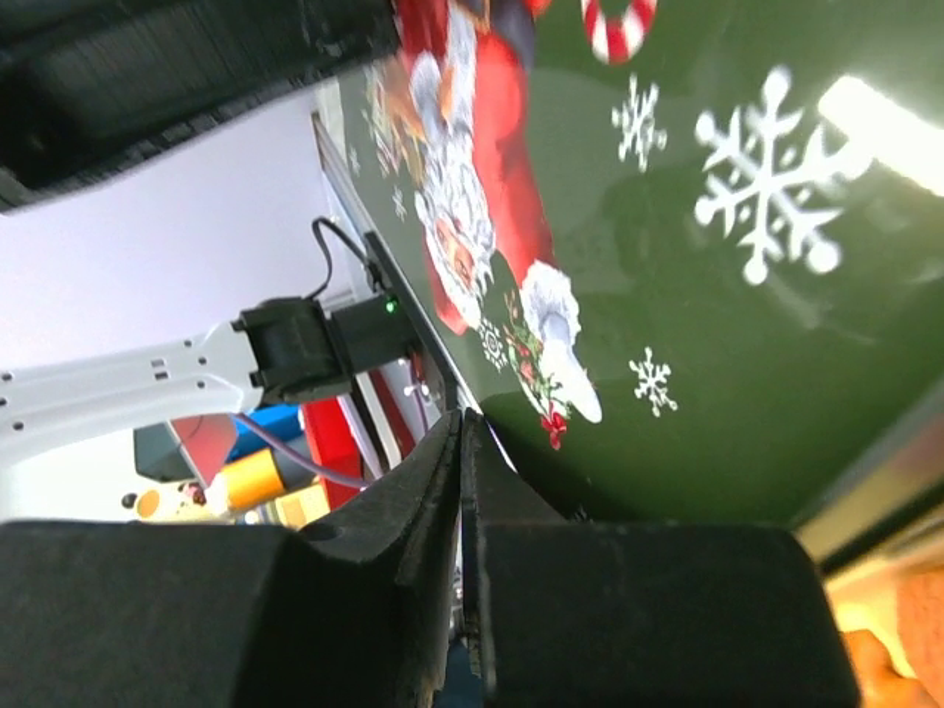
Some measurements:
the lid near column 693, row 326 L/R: right
